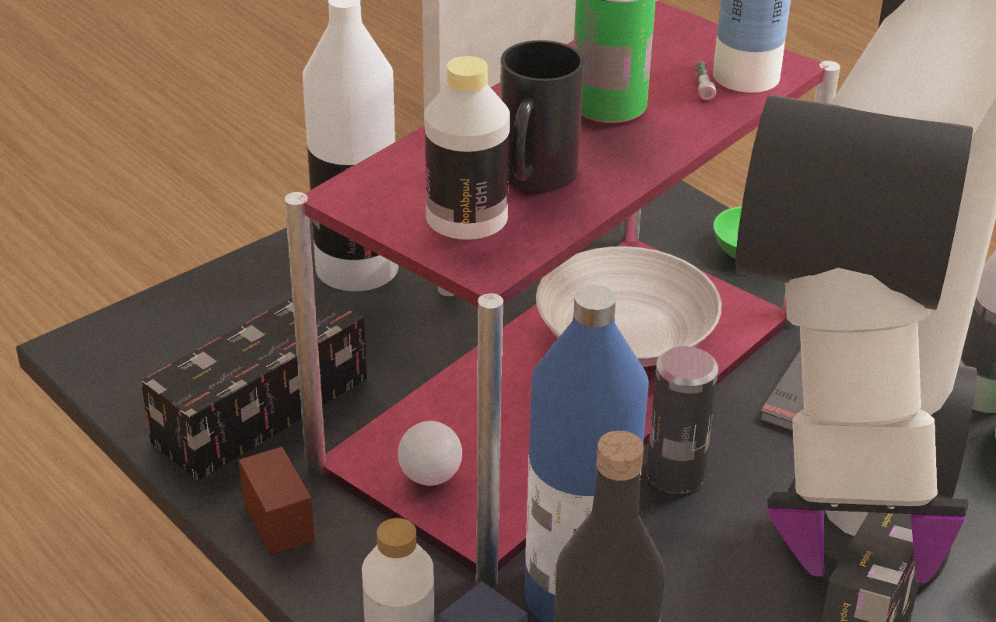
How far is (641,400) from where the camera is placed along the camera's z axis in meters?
1.208

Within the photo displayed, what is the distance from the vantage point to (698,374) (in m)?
1.388

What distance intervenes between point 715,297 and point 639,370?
0.411 m

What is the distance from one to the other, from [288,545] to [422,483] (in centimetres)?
12.8

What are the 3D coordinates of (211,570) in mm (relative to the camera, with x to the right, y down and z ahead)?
(-405, 366, 2303)

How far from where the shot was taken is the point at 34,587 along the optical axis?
2.273m

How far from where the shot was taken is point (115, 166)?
10.287ft

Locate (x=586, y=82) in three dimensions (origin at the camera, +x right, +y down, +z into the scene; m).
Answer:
(0.075, -0.193, 1.379)

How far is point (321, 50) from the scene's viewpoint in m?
1.561

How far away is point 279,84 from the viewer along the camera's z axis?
339.5 cm

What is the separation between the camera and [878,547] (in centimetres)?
99.1

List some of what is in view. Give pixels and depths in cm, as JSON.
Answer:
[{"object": "mug", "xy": [542, 113], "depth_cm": 127.0}, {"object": "bottle", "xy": [611, 546], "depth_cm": 109.6}]

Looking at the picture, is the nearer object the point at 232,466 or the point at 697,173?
the point at 232,466

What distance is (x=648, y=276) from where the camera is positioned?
1.665 meters

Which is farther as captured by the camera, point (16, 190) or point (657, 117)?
point (16, 190)

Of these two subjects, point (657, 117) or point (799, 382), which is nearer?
point (657, 117)

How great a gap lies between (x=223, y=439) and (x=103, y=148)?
185.0 centimetres

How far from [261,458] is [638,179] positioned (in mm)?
407
